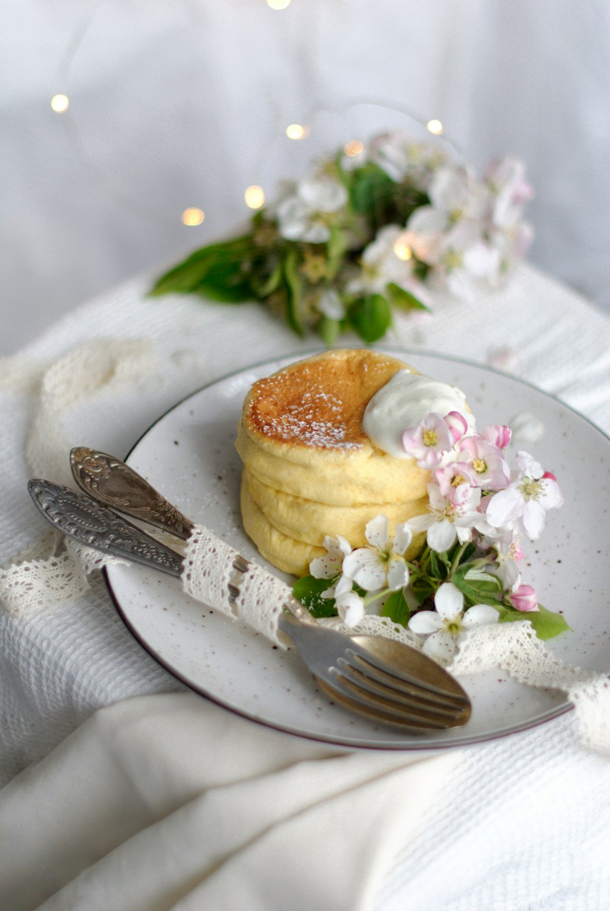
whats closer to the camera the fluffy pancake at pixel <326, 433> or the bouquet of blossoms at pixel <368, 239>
The fluffy pancake
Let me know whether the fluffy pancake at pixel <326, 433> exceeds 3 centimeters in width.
Yes
